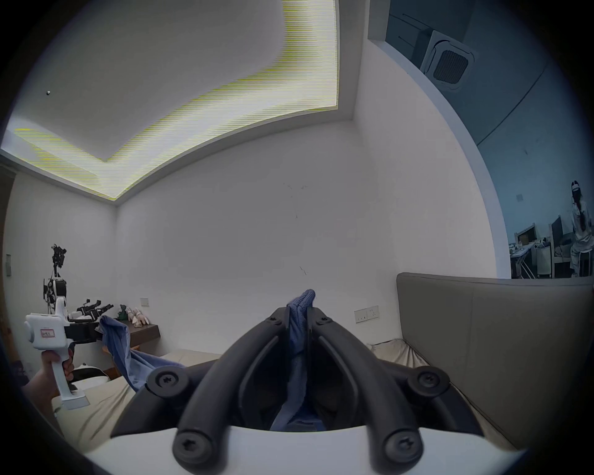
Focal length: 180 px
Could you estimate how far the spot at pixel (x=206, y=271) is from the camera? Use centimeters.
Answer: 132.4
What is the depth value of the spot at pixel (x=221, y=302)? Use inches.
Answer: 49.9
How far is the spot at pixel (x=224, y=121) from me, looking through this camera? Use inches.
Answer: 50.4
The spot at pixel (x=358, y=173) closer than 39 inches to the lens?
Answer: no
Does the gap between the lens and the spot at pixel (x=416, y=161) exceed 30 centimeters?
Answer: yes
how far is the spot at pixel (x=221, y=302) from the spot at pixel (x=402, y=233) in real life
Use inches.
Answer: 56.1
